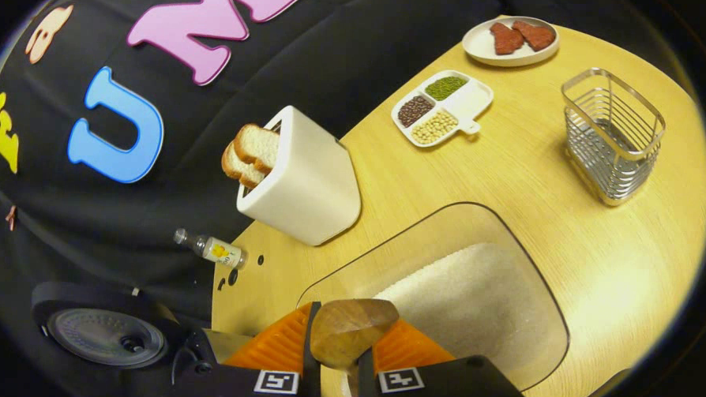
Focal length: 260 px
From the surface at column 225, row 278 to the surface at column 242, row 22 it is 0.746 m.
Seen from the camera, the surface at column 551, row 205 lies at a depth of 0.206 m.
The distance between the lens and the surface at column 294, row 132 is 0.352 m.
